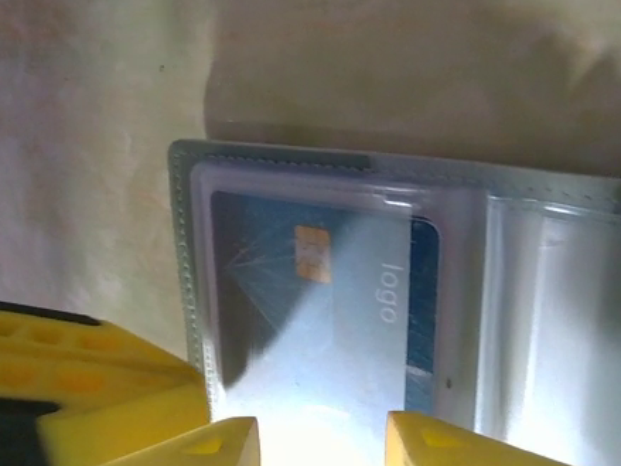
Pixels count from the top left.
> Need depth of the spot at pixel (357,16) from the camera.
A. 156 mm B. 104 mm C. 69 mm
B
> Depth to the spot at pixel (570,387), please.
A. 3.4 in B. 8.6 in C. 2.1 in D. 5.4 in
A
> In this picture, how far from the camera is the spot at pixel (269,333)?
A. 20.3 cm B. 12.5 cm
B
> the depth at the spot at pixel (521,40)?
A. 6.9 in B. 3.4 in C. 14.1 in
B
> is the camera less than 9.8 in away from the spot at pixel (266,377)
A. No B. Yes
B
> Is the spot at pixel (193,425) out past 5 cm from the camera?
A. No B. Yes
B
